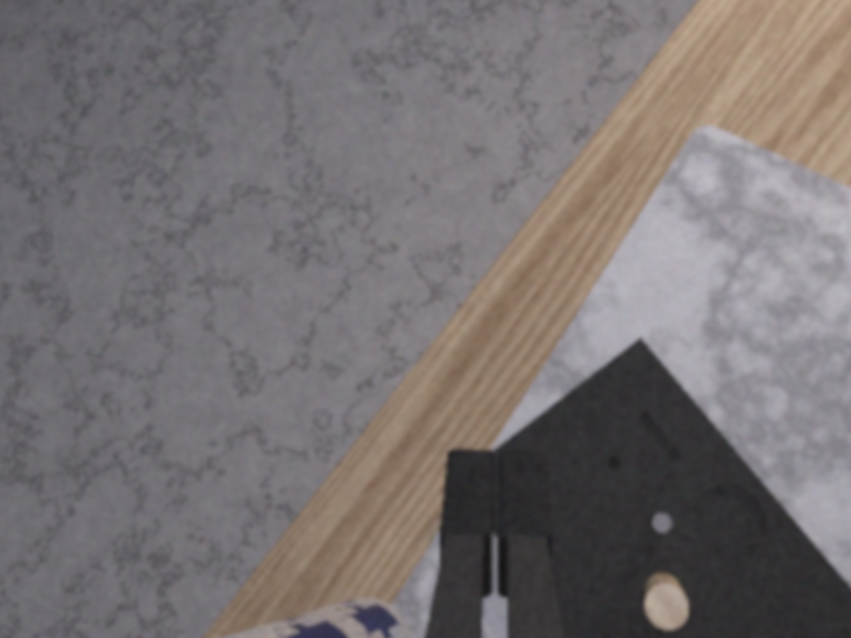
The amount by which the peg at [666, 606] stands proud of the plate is 5.1 centimetres.
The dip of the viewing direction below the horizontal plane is 68°.
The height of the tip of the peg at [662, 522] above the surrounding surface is 5.9 centimetres.
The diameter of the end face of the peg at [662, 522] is 0.7 centimetres.
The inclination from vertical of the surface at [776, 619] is 90°.
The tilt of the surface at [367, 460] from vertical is 90°.
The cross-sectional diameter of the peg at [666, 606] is 1.6 centimetres.
